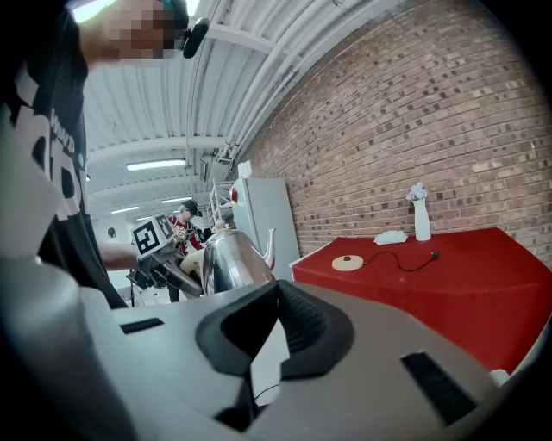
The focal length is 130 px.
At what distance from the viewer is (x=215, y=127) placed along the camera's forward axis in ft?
6.891

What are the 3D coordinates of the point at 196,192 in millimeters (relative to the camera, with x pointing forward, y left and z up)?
(4011, 2780, 870)

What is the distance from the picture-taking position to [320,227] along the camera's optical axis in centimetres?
130.8

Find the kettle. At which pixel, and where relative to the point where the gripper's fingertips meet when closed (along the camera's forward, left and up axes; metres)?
[230,259], offset (0.116, 0.077, -0.023)

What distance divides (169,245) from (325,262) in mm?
720

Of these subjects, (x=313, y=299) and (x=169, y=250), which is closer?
(x=313, y=299)

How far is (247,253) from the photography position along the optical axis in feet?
0.805

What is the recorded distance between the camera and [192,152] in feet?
8.430

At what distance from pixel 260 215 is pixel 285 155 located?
0.847 metres

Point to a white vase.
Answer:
(420, 216)

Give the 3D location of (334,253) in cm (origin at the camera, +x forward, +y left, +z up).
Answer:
(79.0, -36.9, -23.3)

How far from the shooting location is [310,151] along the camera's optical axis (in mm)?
1222

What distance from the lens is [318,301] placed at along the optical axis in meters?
0.075

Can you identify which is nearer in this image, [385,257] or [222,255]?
[222,255]

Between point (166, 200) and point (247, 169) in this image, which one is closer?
point (247, 169)

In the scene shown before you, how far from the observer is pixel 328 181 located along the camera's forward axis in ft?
3.715

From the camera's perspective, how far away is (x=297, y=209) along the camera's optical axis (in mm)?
1549

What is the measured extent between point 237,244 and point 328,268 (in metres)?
0.542

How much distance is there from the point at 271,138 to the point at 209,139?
1.468 m
